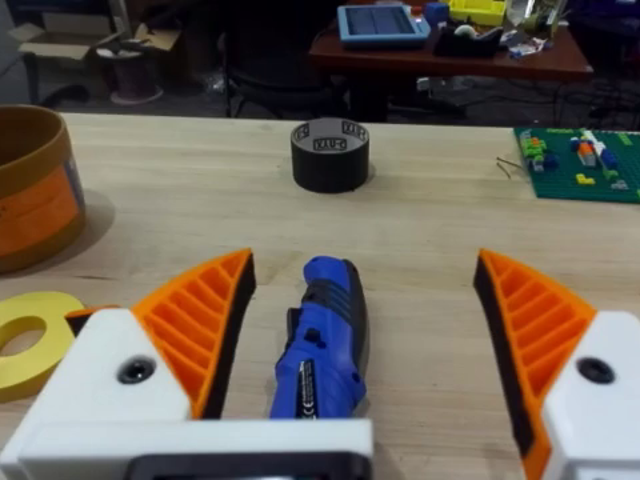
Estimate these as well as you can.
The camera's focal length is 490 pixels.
Distance of point column 410, row 67 from the lens in mm? No need to be exact.
=> 1172 mm
Please tell me whether the blue screwdriver at column 323, row 342 or point column 296, row 282 is farther from the camera.
=> point column 296, row 282
Tell me how far into the scene point column 234, row 78 sits, measured from the camera. [mm] No need to be exact.
=> 1895 mm
How far are point column 234, row 78 and the blue screwdriver at column 323, row 342 from each other in mm? No need to be exact.
=> 1758 mm
